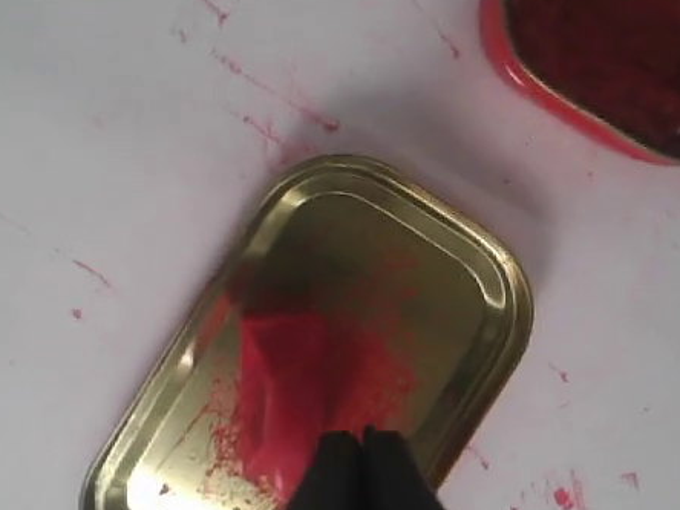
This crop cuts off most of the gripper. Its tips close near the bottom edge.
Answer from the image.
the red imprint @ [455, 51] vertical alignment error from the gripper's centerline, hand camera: Up: 59 mm
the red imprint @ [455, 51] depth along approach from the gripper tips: 114 mm
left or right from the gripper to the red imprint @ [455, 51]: Right
